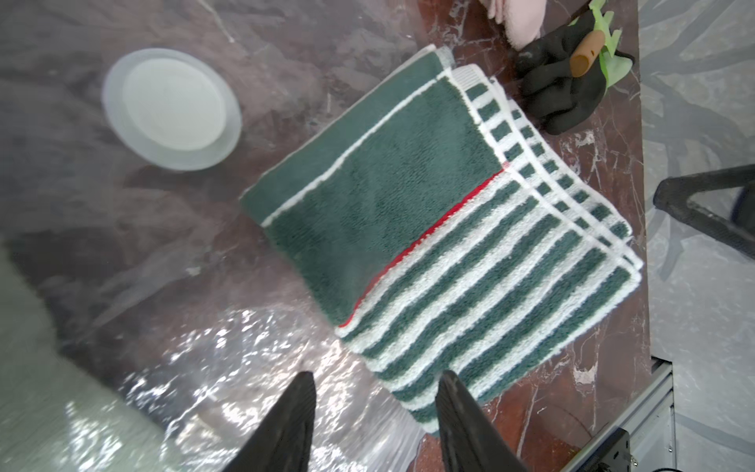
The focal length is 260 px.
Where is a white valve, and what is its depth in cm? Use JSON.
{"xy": [172, 108], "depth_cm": 12.3}
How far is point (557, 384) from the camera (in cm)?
31.3
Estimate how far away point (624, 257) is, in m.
0.161
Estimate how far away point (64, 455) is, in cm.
11.9
